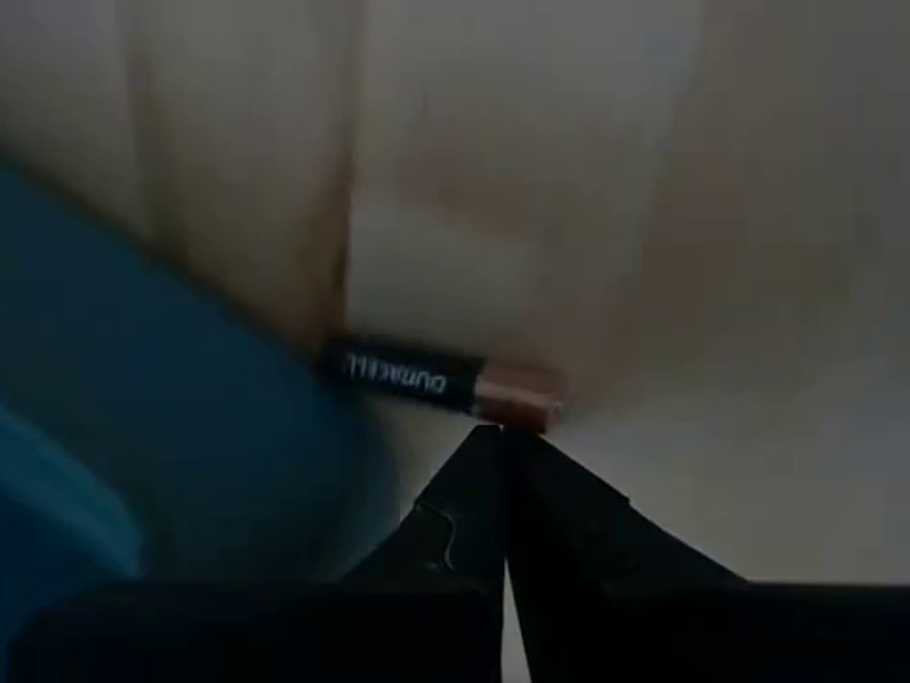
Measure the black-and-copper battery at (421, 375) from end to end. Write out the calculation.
True span ≈ 4.4 cm
Edges: (322, 356), (562, 404)
Span in pixels = sqrt((562 - 322)^2 + (404 - 356)^2) = 245 px
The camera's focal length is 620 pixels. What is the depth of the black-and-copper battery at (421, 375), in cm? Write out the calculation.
Depth = focal length * true span / span in pixels = 620 * 4.4 / 245 = 11.1 cm
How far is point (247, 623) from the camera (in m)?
0.04
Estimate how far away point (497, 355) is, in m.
0.11
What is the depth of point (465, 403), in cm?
10.5
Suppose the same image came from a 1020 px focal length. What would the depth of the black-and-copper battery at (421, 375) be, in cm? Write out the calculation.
Depth = focal length * true span / span in pixels = 1020 * 4.4 / 245 = 18.3 cm
